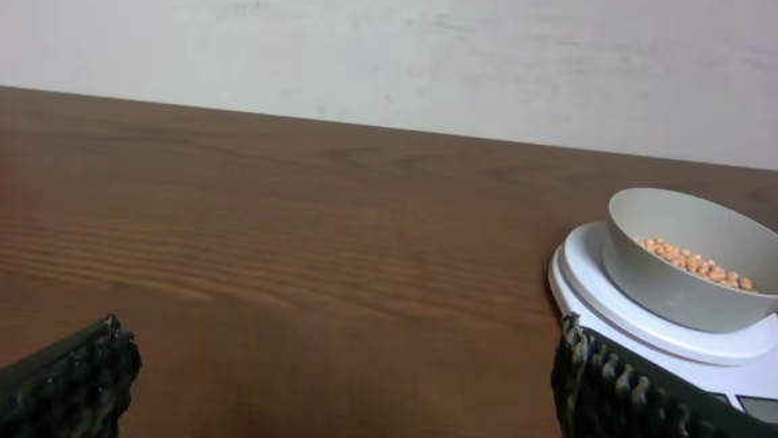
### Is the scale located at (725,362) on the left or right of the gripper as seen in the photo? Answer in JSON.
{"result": "right"}

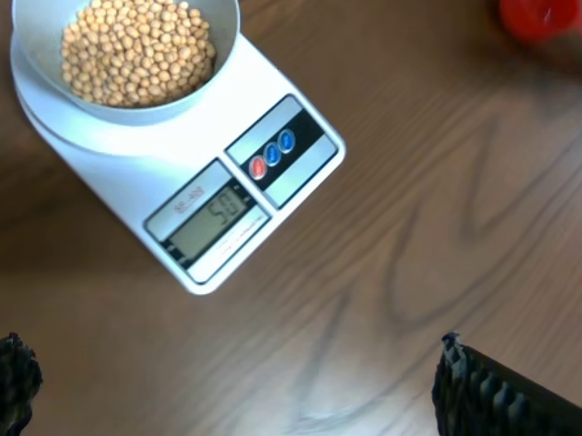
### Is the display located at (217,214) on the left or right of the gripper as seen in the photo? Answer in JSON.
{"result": "left"}

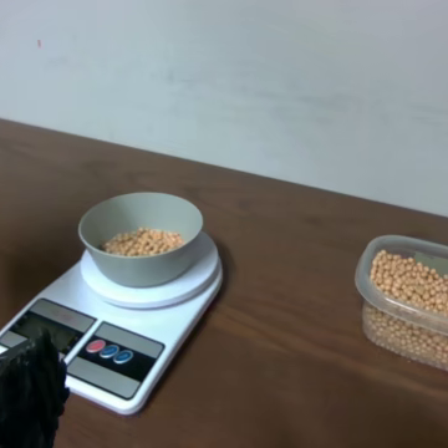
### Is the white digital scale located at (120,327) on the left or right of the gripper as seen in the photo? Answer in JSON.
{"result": "left"}

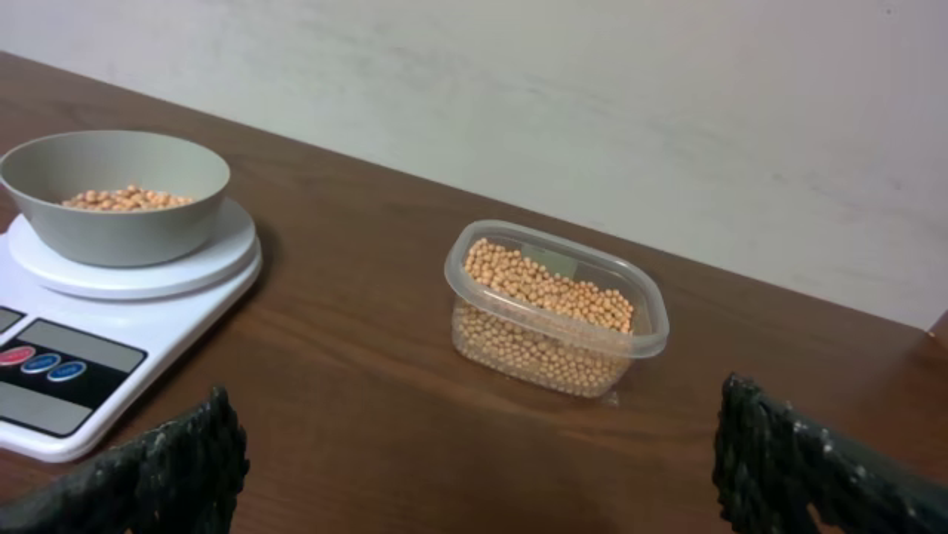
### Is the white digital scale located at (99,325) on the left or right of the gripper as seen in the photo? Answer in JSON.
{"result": "left"}

